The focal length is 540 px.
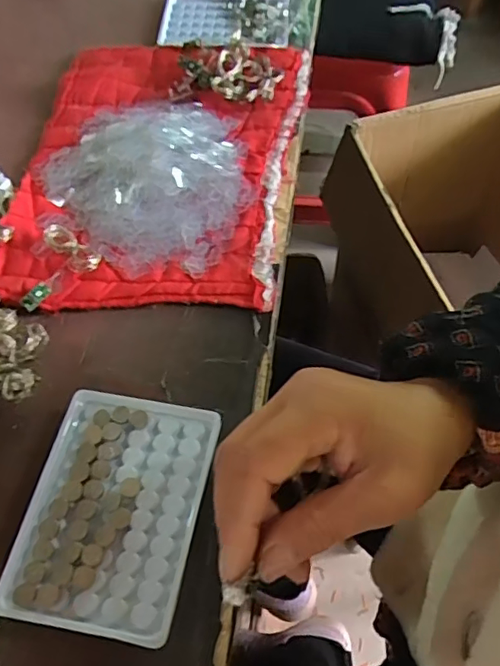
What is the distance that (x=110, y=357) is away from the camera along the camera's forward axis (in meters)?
0.386

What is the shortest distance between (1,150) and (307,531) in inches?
17.72

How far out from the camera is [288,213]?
0.444m

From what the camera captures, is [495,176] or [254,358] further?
[495,176]

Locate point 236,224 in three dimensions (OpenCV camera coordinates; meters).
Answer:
(-0.011, -0.087, 0.436)

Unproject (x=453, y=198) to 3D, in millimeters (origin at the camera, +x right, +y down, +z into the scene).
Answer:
(409, -269, 1072)

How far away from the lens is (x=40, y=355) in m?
0.386

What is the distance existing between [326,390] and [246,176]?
0.286m

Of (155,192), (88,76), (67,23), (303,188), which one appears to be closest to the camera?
(155,192)

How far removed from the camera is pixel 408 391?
0.250 meters

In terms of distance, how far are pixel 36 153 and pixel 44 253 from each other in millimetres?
116

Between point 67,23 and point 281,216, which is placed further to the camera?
point 67,23

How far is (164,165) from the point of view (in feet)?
1.451

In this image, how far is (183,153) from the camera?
1.501 ft

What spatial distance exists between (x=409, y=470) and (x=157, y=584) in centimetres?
15.6

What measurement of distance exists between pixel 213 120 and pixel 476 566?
41.0 centimetres

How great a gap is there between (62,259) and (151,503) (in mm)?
205

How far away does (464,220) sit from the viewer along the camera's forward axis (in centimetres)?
115.0

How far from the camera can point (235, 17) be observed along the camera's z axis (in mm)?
585

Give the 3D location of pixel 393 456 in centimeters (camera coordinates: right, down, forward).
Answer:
(5.9, 5.1, 21.9)

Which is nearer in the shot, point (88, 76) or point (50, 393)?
point (50, 393)

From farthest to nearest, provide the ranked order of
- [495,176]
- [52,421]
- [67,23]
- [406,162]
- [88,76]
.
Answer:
[495,176], [406,162], [67,23], [88,76], [52,421]

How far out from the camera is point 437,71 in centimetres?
98.6
